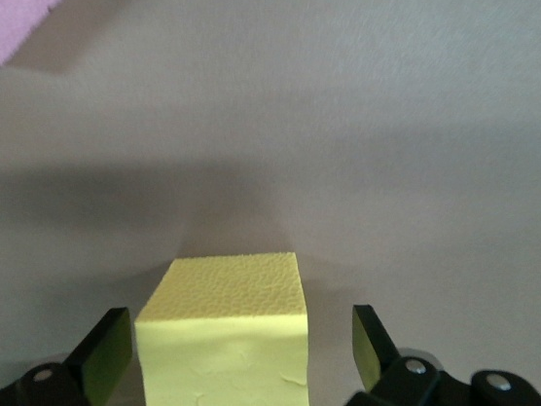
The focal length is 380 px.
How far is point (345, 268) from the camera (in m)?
0.186
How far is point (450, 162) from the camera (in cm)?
17.8
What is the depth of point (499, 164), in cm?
17.7
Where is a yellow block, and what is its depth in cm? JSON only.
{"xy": [222, 325], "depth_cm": 12.6}
